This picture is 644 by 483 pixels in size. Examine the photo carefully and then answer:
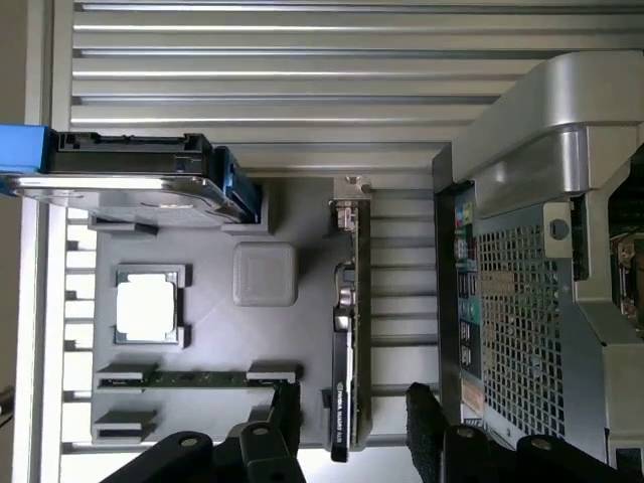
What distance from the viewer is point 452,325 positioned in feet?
1.003

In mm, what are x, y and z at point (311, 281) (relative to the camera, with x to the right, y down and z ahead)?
(-8, 28, 316)

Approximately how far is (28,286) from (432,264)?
0.327m

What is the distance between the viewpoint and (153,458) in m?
0.085

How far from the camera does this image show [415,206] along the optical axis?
327 mm

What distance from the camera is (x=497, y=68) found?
0.336 m

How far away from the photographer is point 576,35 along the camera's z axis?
1.115 ft

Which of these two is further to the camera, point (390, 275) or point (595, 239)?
point (390, 275)

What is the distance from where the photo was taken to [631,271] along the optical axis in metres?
0.304

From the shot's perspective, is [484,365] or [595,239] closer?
[595,239]

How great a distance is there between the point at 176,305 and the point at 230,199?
13.7 cm

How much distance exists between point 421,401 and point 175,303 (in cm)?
22.8

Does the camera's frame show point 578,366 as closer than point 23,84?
Yes

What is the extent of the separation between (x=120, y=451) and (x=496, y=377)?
289mm

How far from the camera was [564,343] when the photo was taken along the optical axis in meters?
0.176

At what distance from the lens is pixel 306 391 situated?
0.311 meters

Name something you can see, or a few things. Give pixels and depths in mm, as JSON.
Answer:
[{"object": "gpu", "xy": [349, 322], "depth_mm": 240}]

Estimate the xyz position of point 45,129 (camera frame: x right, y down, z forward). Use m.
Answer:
(-0.115, -0.049, 0.164)
